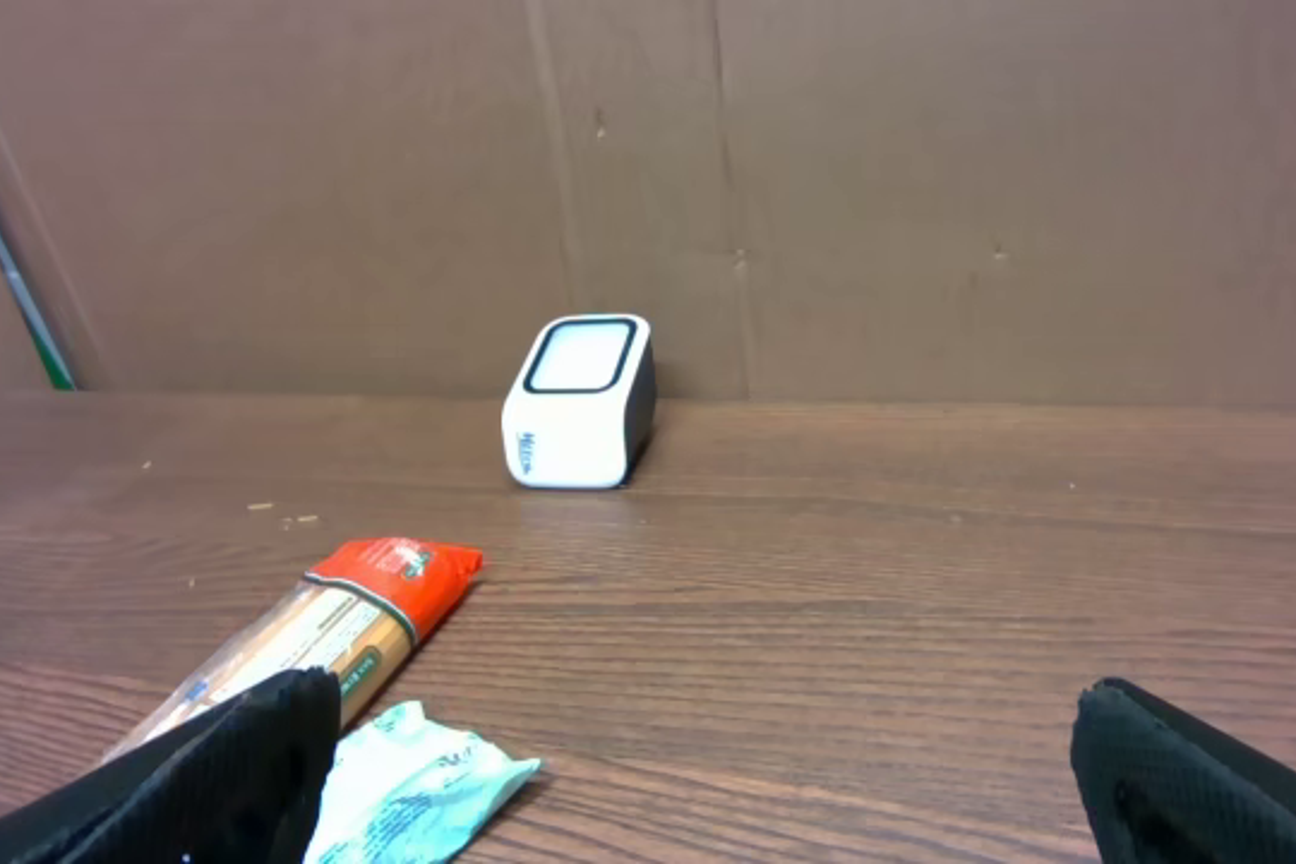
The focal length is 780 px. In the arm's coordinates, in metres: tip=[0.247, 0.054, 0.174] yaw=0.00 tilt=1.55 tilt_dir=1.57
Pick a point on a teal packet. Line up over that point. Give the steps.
Teal packet: pixel (421, 781)
Where the gripper would land: below the picture
Offset right in the picture ≈ -0.124 m
Offset up in the picture ≈ 0.133 m
Picture right, in the arm's axes = (cos(yaw), sin(yaw)) = (cos(0.00), sin(0.00)) = (1.000, 0.000)
Picture up, in the arm's axes = (-sin(yaw), cos(yaw)) = (0.000, 1.000)
Move = offset right × picture right + offset up × picture up = -0.124 × (1.000, 0.000) + 0.133 × (0.000, 1.000) = (-0.124, 0.133) m
Target = tip + move = (0.247, 0.054) + (-0.124, 0.133) = (0.123, 0.187) m
Length of the move = √((-0.124)² + 0.133²) = 0.182 m
Lined up before moving (within 0.02 m)? 0.182 ≥ 0.02, so no
